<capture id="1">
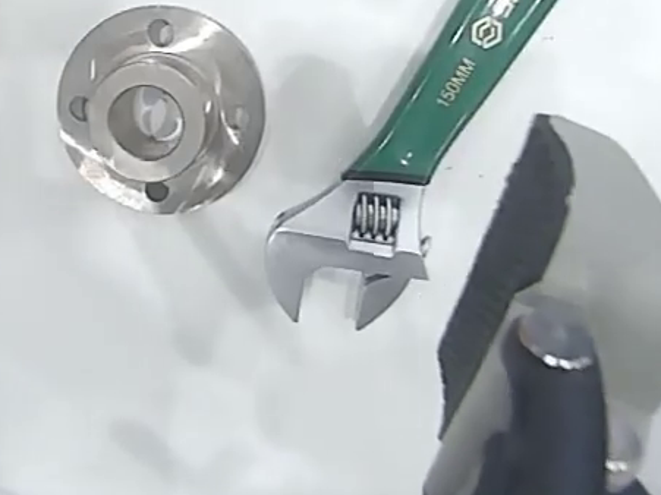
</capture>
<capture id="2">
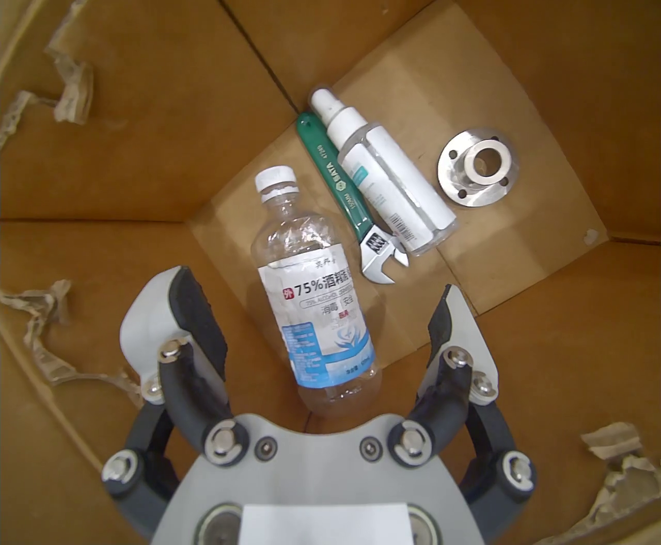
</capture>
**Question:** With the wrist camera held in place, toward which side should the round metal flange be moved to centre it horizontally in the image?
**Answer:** Left.

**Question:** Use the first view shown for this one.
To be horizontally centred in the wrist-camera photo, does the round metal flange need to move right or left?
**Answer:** Right.

